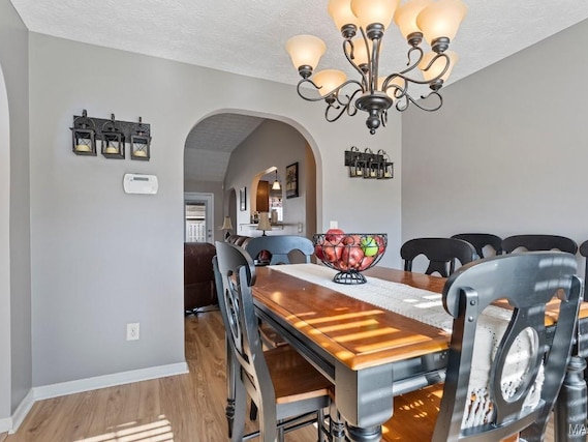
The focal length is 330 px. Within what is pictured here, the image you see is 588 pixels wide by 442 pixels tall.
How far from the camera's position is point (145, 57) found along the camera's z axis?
248cm

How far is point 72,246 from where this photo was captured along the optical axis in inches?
90.5

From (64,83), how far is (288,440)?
2606 mm

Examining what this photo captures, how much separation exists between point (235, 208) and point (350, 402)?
752 cm

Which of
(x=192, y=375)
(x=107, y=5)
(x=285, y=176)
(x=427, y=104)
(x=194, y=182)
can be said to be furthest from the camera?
(x=194, y=182)

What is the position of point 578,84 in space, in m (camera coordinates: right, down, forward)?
(1.78, -0.85, 2.03)

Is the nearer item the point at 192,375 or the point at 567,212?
the point at 567,212

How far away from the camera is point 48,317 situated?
224 cm

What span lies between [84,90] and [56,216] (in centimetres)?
88

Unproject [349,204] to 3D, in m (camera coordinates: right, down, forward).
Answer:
(0.54, -0.16, 3.22)

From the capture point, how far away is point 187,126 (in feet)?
8.53

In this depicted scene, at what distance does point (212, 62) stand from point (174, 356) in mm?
2255

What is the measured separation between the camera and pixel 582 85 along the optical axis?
2005 millimetres

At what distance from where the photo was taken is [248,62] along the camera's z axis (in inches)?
102

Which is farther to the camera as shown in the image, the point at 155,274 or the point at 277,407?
the point at 155,274

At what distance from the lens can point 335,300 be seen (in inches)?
48.5

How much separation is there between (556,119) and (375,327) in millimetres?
2178

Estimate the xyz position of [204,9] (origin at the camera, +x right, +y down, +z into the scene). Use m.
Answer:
(-0.52, -1.23, 1.96)

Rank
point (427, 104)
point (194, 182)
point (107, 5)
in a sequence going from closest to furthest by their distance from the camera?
point (107, 5)
point (427, 104)
point (194, 182)

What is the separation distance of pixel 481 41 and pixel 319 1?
1.21m

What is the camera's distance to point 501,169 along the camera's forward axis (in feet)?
8.26

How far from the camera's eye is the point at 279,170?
202 inches

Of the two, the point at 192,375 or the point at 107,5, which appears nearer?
the point at 107,5
